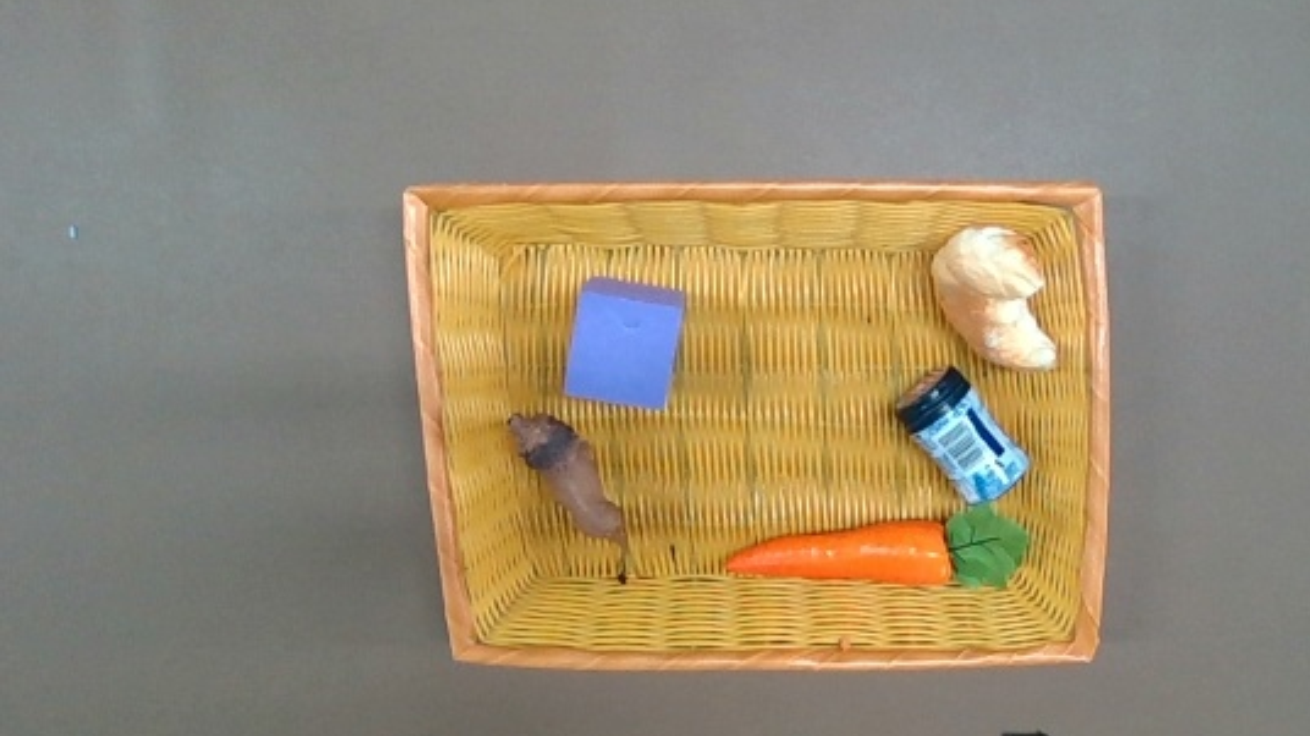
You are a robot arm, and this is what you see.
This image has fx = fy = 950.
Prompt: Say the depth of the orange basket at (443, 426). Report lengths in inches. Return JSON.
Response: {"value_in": 21.3}

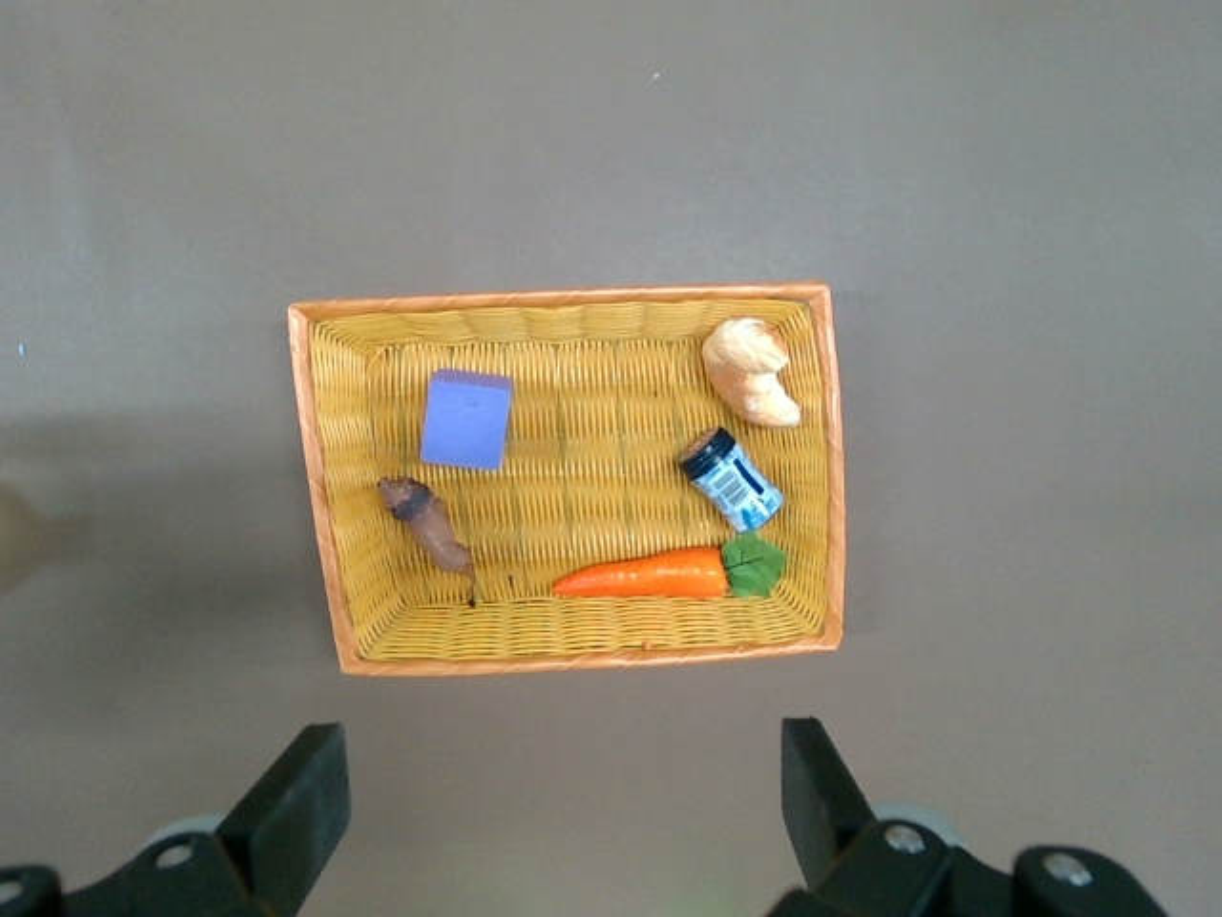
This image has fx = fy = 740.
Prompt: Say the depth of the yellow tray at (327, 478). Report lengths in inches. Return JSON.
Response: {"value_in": 21.3}

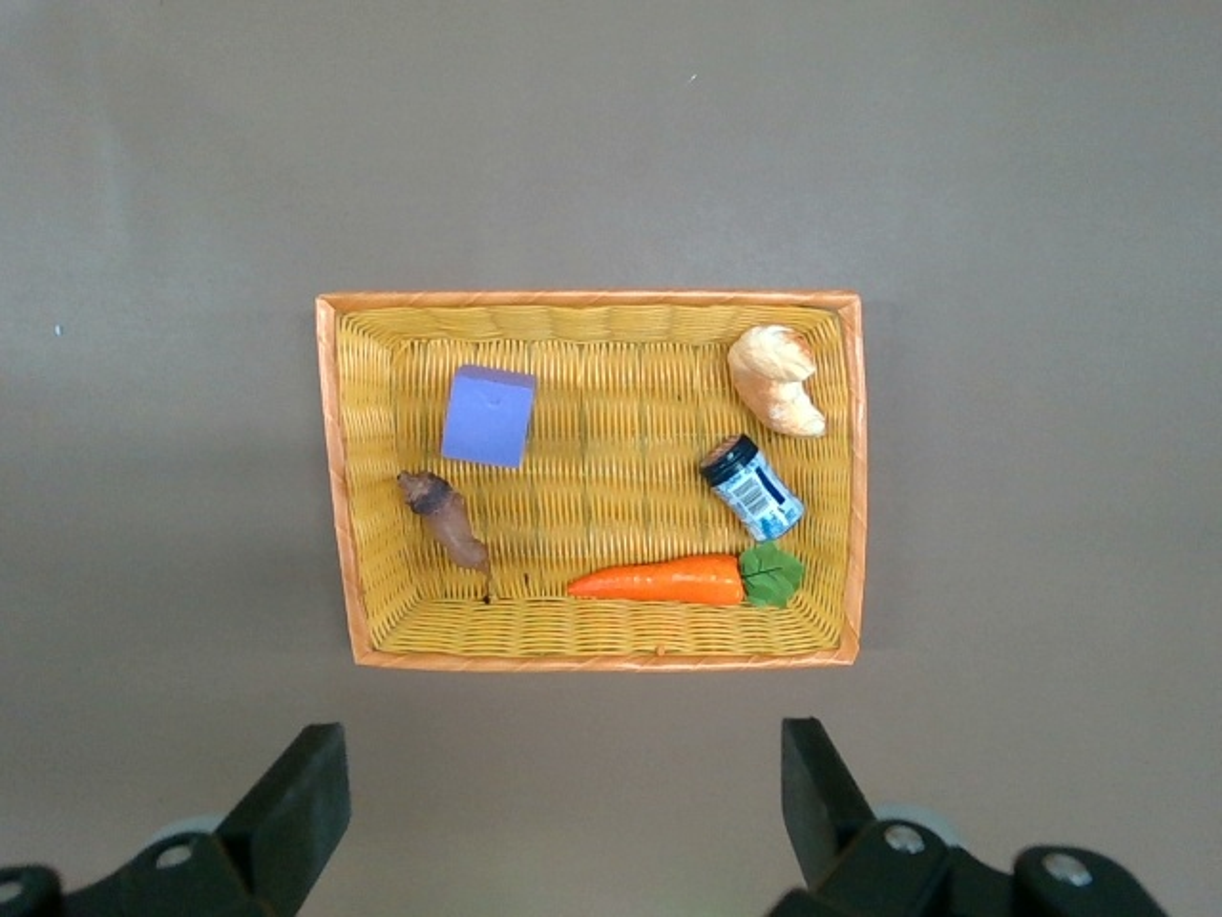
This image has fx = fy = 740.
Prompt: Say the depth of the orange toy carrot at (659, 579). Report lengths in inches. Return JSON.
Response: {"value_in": 23.6}

